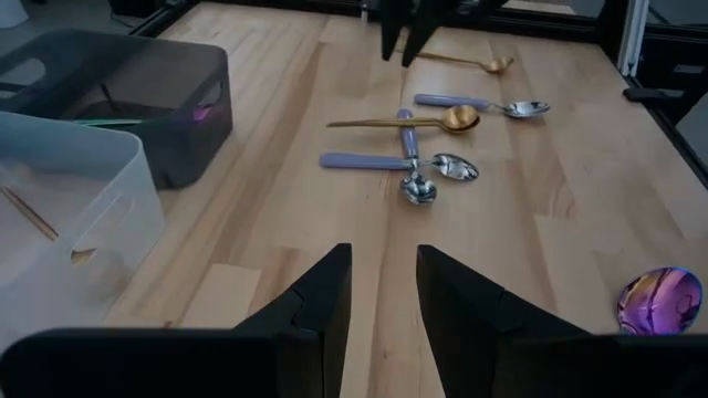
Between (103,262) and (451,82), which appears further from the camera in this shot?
(451,82)

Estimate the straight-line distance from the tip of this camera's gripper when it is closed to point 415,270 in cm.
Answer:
19.0

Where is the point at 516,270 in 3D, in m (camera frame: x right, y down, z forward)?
(0.134, 0.057, 0.299)

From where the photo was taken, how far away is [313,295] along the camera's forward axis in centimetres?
7.2

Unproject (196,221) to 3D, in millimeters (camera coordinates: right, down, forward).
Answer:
(-139, 17, 311)

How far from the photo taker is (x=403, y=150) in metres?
0.396

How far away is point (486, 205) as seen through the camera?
0.348 metres

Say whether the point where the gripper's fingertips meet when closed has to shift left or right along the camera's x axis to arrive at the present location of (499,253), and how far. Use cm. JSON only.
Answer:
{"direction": "right", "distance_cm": 11.4}

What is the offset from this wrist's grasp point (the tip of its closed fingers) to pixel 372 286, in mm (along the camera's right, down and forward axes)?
(2, 47, 170)

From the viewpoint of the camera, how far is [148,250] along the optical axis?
0.287 meters

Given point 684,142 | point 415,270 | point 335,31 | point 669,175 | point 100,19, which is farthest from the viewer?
point 100,19

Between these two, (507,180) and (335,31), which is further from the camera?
(335,31)

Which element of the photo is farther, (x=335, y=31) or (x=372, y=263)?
(x=335, y=31)

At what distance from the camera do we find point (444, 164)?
37.3 centimetres

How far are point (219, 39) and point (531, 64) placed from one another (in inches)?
19.39

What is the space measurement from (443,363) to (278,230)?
0.243 meters

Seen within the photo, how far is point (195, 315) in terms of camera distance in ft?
0.832

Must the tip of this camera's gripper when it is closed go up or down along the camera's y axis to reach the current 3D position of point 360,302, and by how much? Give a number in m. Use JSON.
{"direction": "down", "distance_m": 0.056}

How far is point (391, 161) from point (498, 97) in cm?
22.0

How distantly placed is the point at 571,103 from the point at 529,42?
19.5 cm

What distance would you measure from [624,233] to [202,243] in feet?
1.248

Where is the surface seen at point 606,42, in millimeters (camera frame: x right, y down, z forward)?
(437, -279, 618)

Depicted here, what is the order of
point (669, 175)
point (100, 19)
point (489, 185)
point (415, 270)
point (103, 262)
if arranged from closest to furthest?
point (103, 262) → point (415, 270) → point (489, 185) → point (669, 175) → point (100, 19)

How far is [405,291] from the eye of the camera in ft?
0.915

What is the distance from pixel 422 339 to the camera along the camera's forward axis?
253mm

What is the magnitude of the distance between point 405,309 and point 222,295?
13.6 cm

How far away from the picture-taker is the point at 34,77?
1.176ft
